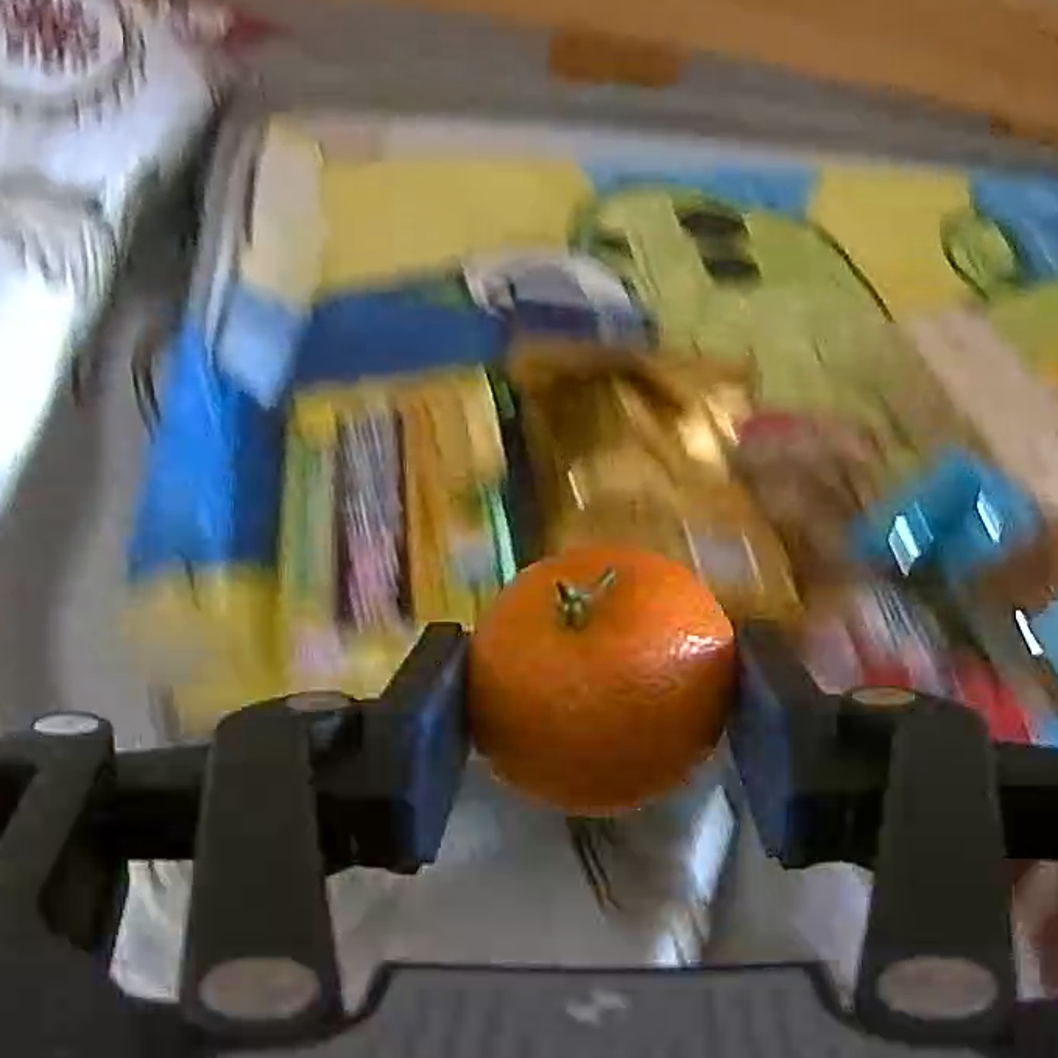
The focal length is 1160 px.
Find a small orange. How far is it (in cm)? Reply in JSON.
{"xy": [603, 664], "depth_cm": 13.3}
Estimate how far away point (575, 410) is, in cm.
27.9
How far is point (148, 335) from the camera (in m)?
0.299
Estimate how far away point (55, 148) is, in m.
0.271
